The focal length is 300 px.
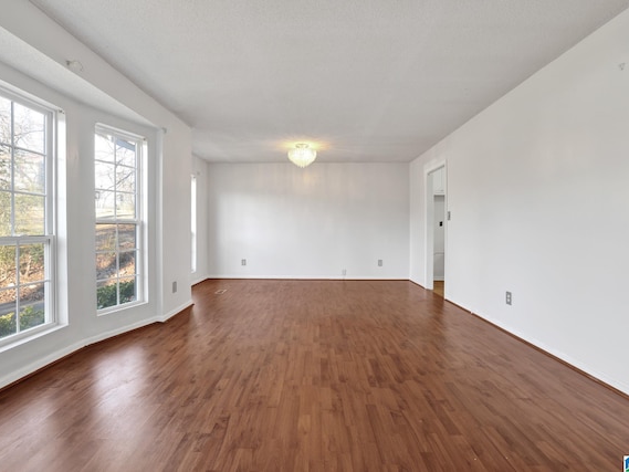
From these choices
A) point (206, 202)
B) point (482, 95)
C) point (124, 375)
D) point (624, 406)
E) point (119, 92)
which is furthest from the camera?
point (206, 202)

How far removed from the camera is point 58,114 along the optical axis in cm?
271

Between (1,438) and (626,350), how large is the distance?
3.89 metres

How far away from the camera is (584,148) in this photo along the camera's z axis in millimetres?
2447

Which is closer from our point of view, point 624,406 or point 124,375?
point 624,406

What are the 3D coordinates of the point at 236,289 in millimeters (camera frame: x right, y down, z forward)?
(-1523, 1024, 5847)

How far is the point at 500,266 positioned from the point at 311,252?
4119 millimetres

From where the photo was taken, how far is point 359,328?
11.7 ft

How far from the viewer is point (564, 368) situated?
8.27 feet

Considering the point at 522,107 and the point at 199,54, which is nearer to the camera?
the point at 199,54

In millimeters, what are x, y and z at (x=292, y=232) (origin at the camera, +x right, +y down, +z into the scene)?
(-519, -74, 6967)

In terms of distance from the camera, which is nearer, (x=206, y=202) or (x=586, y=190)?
(x=586, y=190)

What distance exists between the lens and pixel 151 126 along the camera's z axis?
11.9 ft

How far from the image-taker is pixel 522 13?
2.12 meters

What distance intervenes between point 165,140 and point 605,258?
4.51 meters

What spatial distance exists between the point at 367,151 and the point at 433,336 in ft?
12.6

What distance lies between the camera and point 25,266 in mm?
2488

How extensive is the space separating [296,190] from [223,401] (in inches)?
212

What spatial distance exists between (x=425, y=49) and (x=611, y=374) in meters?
2.84

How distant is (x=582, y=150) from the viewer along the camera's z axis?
2.47 m

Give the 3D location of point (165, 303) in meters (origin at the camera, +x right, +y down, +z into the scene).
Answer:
(-1.90, 0.86, 3.84)

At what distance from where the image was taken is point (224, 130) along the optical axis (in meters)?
4.68

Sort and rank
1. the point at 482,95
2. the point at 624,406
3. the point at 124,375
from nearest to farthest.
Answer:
1. the point at 624,406
2. the point at 124,375
3. the point at 482,95
